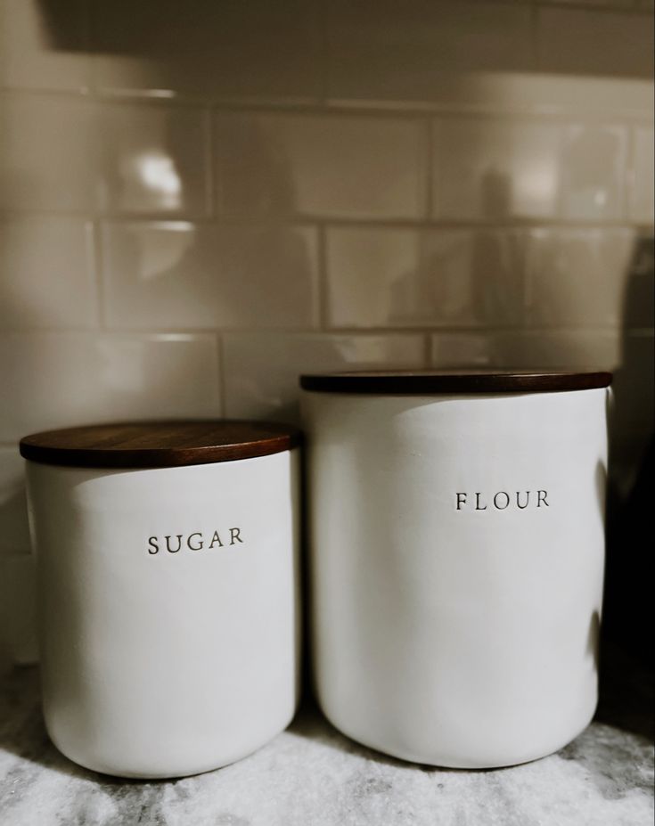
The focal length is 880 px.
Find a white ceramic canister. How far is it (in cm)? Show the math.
Pixel: (456, 560)
Opposite edges: (454, 376), (462, 766)
Size in pixels = √((462 - 454)² + (766 - 376)²) = 390 px
True size ≈ 21.5 cm
Distance = focal length · true size / size in pixels = 880 · 21.5 / 390 = 48.5 cm
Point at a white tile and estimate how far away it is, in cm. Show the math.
Pixel: (209, 275)
Opposite edges: (104, 273), (316, 277)
Size in pixels = √((316 - 104)² + (277 - 273)²) = 212 px
True size ≈ 14.8 cm
Distance = focal length · true size / size in pixels = 880 · 14.8 / 212 = 61.4 cm
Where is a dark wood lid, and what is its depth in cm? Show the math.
Pixel: (453, 380)
Opposite edges: (300, 383), (610, 380)
Size in pixels = √((610 - 300)² + (383 - 380)²) = 310 px
True size ≈ 16.4 cm
Distance = focal length · true size / size in pixels = 880 · 16.4 / 310 = 46.6 cm
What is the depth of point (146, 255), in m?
0.606
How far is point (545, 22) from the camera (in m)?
0.634
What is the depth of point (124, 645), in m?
0.471
